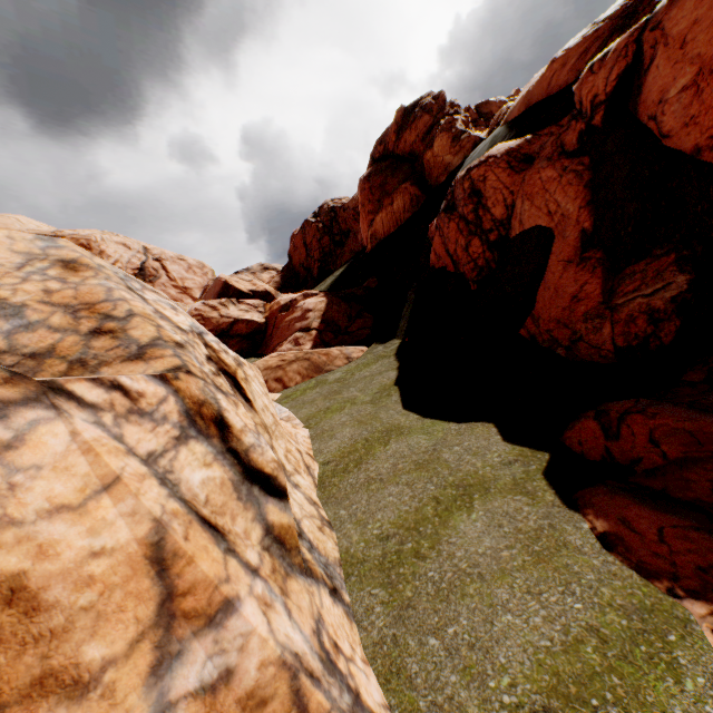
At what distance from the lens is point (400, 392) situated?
12273 millimetres

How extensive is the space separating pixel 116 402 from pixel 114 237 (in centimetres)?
7335

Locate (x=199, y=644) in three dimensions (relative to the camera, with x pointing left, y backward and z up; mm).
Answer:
(1323, -3014, -2434)

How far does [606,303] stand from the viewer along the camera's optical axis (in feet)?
30.3

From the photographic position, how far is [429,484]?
24.2ft

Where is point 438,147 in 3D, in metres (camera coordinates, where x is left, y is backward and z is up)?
(-5.64, -24.56, 14.39)

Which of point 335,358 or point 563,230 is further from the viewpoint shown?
point 335,358

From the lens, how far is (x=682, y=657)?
3.81m

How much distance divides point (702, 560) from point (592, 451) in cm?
259

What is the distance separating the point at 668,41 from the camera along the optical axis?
338 inches

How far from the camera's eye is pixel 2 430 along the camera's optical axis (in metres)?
2.99

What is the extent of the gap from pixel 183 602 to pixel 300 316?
20126 millimetres

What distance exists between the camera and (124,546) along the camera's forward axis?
10.1ft

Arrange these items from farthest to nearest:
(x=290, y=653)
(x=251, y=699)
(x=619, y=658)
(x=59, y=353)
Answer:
(x=59, y=353)
(x=619, y=658)
(x=290, y=653)
(x=251, y=699)

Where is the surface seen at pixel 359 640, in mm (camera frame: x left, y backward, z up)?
(-37, -4766, -3790)

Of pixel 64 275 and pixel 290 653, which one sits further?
pixel 64 275

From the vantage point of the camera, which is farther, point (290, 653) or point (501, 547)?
point (501, 547)

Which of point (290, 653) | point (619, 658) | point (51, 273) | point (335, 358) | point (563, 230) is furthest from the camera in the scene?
point (335, 358)

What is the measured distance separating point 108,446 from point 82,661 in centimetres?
171

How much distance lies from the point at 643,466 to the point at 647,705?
380cm

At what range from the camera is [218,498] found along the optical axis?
4352 millimetres

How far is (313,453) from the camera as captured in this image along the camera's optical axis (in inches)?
381

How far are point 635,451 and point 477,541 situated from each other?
338 cm
